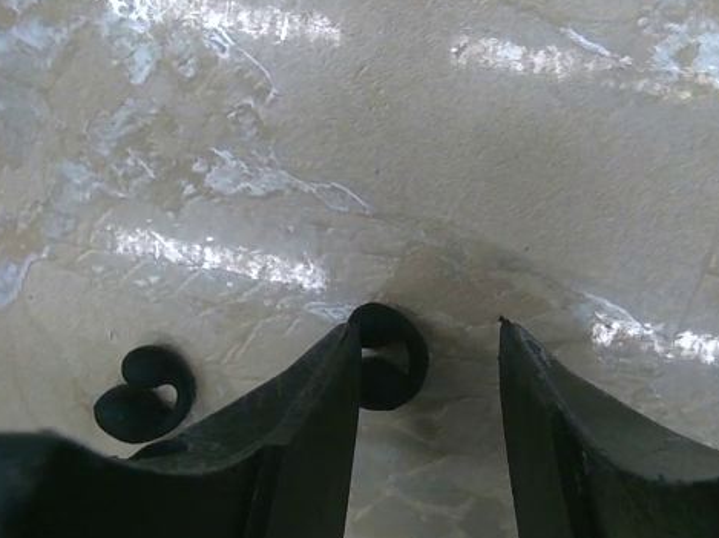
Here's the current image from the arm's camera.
<question>What would the tiny shiny black earbud near (132, 411) measure tip to tip? (in centimeters) Number only.</question>
<answer>2.7</answer>
<question>How wide must the gripper open to fit around the tiny shiny black earbud near (132, 411)? (in centimeters) Number only.</question>
<answer>1.8</answer>
<question>How far is the tiny shiny black earbud near (132, 411) from me, looking through this camera? (in centimeters) Number only.</question>
<answer>16.4</answer>
